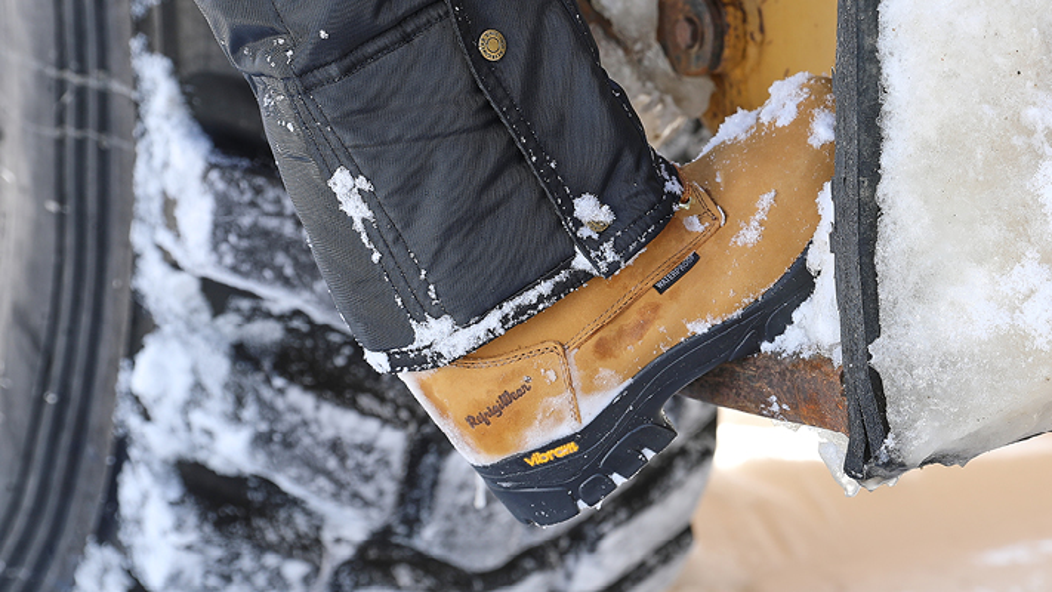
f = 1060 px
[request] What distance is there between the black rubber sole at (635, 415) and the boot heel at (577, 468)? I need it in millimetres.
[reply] about 45 mm
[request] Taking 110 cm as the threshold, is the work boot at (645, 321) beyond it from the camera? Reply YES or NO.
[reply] NO
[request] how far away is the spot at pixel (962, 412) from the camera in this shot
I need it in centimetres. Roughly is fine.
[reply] about 50 cm
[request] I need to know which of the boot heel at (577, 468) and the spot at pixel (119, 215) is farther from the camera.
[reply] the spot at pixel (119, 215)
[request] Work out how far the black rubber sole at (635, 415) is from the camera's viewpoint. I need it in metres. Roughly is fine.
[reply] about 0.59 m
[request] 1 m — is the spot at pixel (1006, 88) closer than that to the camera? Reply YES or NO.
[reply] YES
